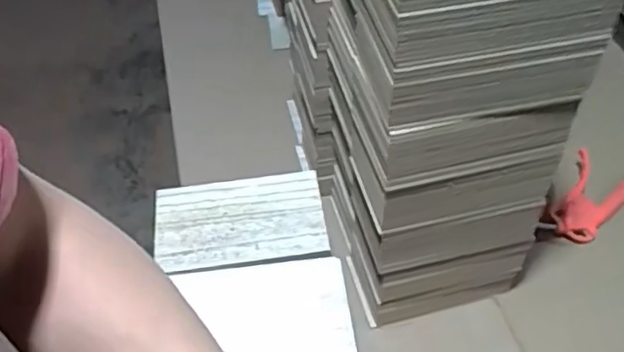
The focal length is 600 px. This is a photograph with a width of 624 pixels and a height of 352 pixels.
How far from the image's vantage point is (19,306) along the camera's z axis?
396mm

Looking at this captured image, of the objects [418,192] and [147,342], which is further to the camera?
[418,192]

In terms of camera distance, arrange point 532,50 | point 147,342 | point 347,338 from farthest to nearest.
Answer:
point 347,338
point 532,50
point 147,342

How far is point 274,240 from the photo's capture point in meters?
0.559

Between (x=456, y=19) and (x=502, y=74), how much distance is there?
67 mm

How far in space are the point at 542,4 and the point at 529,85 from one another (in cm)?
6.8

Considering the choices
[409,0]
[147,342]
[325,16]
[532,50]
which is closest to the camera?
[147,342]

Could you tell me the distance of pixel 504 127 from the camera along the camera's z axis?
479mm

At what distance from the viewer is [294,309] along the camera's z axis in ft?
1.686

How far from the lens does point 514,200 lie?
0.558 meters

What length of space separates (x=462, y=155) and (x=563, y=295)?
29.7cm

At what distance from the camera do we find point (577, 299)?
67.7 centimetres

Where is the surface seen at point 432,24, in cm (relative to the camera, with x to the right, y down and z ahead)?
(7.9, -9.9, 39.3)

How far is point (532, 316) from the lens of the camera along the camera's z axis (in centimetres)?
67.9

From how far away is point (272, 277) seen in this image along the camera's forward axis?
53.6 centimetres

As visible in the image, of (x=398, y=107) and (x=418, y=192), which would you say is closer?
(x=398, y=107)

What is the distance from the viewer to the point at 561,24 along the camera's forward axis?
41.6 centimetres

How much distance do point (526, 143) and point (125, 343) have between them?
13.70 inches

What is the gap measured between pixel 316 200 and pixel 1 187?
34.2cm

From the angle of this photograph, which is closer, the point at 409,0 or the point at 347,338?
the point at 409,0

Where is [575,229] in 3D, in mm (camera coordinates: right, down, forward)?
(325, 66, 743)

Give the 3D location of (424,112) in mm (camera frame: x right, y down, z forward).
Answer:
(84, -47, 448)

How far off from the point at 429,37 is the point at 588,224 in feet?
1.514
